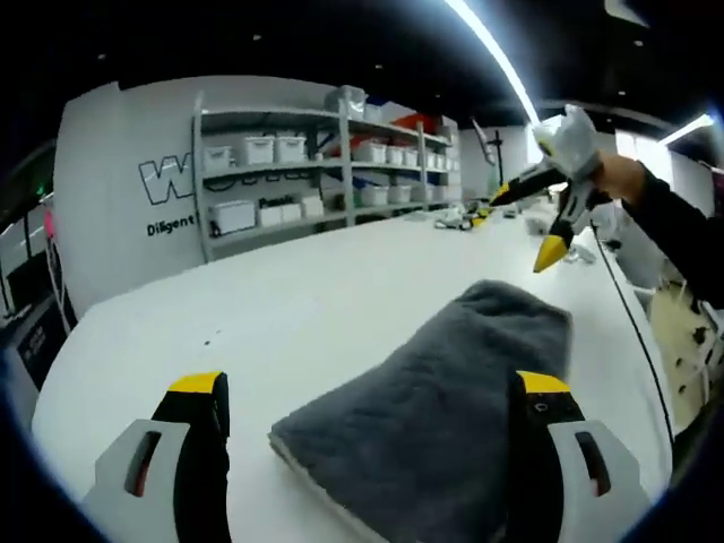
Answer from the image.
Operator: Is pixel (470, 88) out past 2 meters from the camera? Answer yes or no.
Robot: yes
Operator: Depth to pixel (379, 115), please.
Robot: 2.70 meters
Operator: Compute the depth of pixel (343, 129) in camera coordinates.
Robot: 2.24 meters
